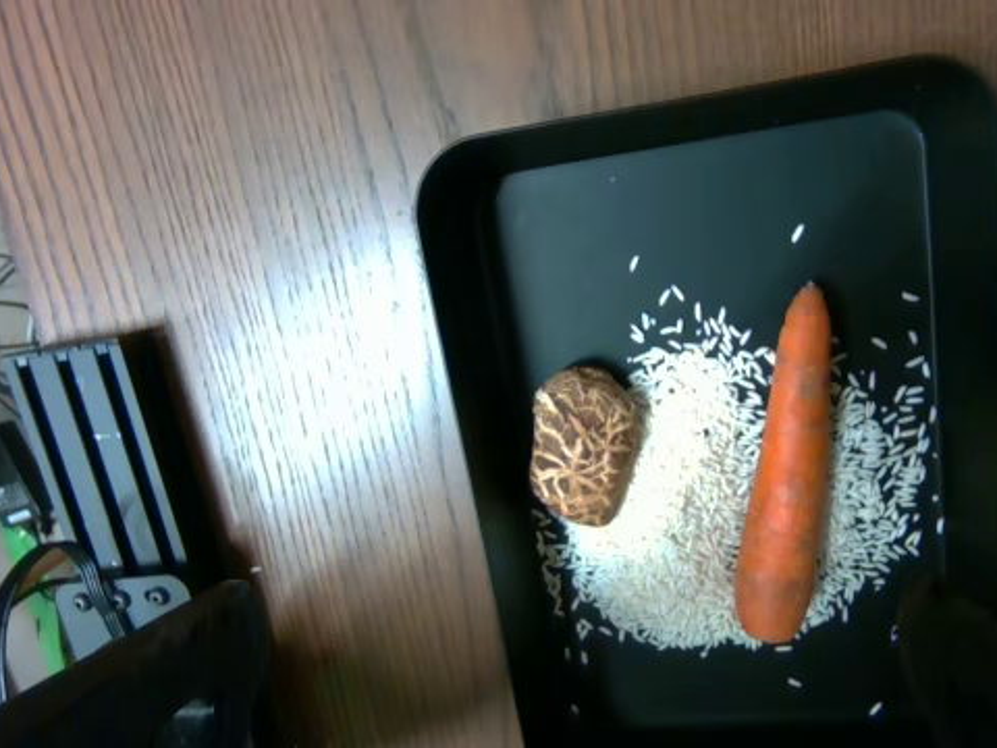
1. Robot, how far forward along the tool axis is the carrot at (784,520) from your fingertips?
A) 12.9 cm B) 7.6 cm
A
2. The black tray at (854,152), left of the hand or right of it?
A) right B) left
A
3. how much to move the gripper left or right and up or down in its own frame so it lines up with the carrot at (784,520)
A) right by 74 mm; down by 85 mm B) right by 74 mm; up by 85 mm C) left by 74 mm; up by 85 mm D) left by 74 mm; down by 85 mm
A
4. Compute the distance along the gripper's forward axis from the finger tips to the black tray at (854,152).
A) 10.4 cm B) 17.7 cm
B
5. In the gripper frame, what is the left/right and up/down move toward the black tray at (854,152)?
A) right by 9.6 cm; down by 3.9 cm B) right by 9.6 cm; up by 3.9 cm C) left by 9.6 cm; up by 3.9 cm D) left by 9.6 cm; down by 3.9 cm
B
